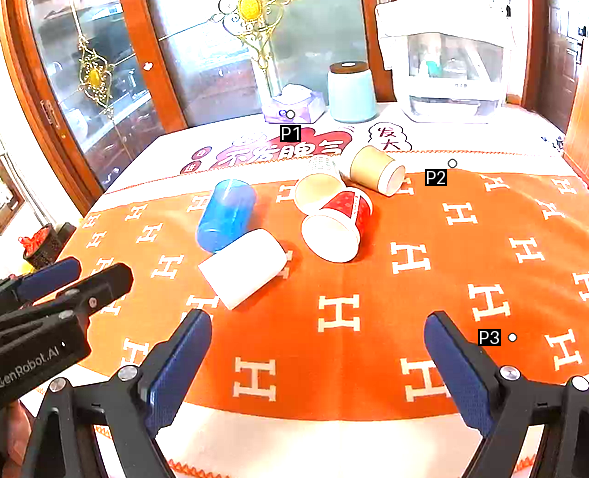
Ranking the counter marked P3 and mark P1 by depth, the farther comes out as mark P1.
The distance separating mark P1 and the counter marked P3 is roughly 66 cm.
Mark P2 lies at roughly 45 cm from the camera.
